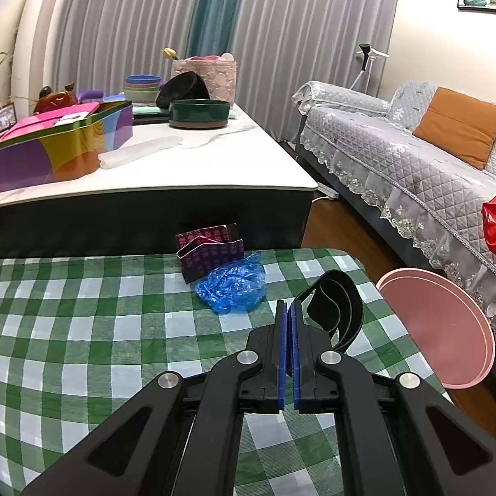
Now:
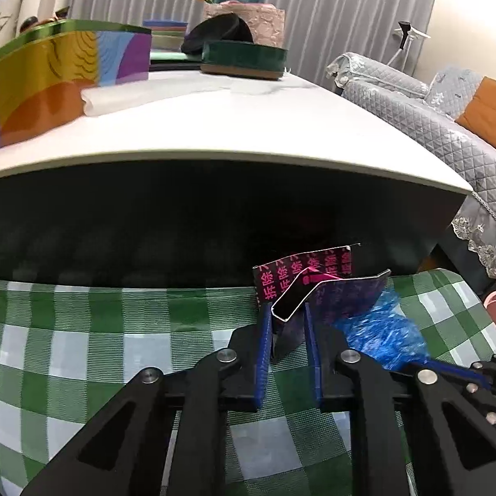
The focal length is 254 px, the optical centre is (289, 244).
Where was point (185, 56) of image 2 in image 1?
[158, 110]
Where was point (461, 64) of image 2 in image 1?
[420, 77]
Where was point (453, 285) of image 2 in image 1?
[333, 257]
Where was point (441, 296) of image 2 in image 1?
[318, 263]
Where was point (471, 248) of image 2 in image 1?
[415, 244]
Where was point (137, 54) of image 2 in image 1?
[124, 122]
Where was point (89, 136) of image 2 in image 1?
[107, 180]
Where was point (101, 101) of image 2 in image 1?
[109, 160]
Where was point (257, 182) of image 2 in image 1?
[178, 198]
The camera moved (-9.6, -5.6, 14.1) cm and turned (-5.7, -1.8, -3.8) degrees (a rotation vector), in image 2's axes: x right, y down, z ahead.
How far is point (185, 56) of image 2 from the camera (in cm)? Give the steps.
In image 1: (158, 110)
Lens distortion: too large to triangulate
Depth by eye ≈ 37.0 cm
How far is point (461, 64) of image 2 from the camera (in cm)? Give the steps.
In image 1: (420, 77)
Lens distortion: too large to triangulate
Depth by eye ≈ 116.5 cm
